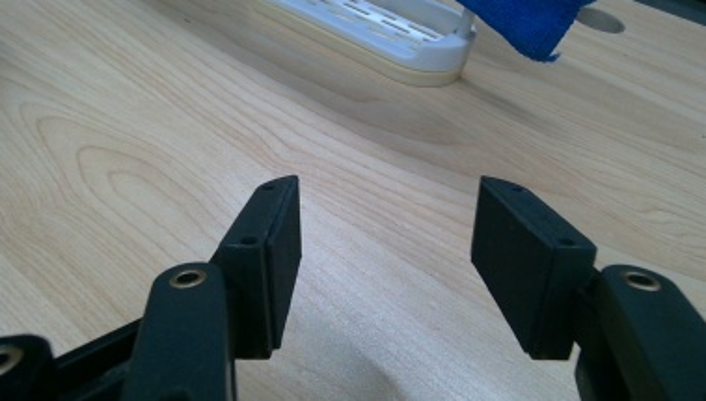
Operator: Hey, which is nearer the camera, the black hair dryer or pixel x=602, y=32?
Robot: not in frame
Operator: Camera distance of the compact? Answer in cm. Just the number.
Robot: no compact in view
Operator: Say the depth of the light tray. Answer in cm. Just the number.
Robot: 26.4
